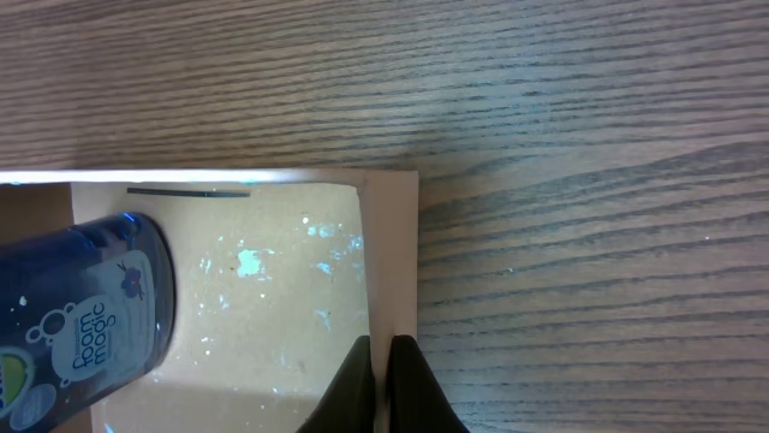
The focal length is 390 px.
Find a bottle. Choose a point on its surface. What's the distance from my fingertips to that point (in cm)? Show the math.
Where the fingertips would meet: at (380, 358), depth ≈ 9.5 cm
Bottle: at (87, 276), depth ≈ 15.3 cm
Ahead = object depth - fingertip depth = 15.3 - 9.5 = 5.8 cm
Right of the fingertips ≈ -11.6 cm
Down from the fingertips ≈ -1.1 cm
Distance = √(ahead² + right² + down²) = √(5.8² + (-11.6)² + (-1.1)²) = 13.0 cm
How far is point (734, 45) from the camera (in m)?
0.144
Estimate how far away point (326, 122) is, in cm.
17.7
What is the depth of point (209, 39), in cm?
18.4
